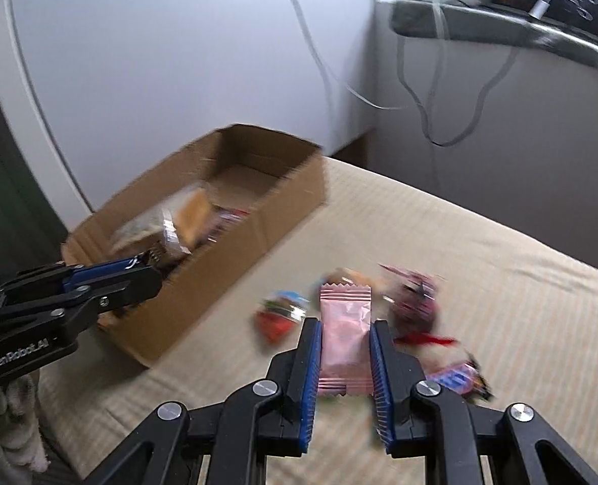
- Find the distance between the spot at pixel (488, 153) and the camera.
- ~20.9 inches
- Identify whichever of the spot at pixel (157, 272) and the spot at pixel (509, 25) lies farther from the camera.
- The spot at pixel (509, 25)
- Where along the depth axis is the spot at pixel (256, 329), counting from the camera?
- ~9.5 inches
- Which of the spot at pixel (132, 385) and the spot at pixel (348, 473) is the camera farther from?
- The spot at pixel (132, 385)
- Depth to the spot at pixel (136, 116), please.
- ~13.3 inches
